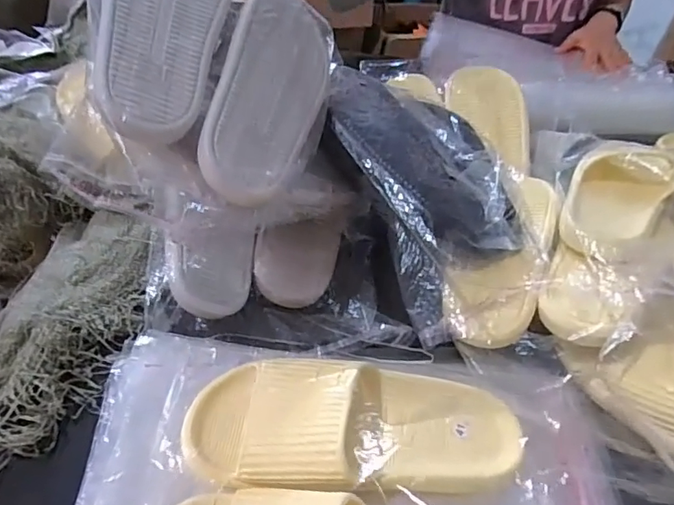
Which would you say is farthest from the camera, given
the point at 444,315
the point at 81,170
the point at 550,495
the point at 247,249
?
the point at 247,249

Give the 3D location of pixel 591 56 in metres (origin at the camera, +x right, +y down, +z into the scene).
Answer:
(0.484, -0.372, 1.010)

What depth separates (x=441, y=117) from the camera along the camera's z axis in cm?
65.4

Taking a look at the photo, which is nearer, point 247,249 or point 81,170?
point 81,170

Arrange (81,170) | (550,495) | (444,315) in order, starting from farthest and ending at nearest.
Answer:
1. (444,315)
2. (550,495)
3. (81,170)

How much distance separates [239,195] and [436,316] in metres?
0.210

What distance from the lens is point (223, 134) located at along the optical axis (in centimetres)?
41.3

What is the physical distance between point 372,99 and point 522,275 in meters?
0.249

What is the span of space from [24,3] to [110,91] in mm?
863

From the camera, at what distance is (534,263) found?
0.527 m

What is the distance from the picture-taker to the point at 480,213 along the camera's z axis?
20.30 inches

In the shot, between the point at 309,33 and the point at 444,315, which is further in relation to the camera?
the point at 309,33

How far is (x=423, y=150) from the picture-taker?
54.0 cm

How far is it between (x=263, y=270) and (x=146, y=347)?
14.0cm

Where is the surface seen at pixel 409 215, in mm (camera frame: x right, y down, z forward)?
(67, -34, 481)

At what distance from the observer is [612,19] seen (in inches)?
43.55

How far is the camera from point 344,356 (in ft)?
1.505

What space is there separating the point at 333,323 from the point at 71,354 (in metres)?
0.243

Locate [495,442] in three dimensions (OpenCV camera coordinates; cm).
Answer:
(12.8, 15.4, 41.4)

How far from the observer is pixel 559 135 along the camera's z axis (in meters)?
0.713

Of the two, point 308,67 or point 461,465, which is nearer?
point 461,465

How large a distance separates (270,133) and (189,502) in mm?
302

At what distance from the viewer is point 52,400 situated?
412mm
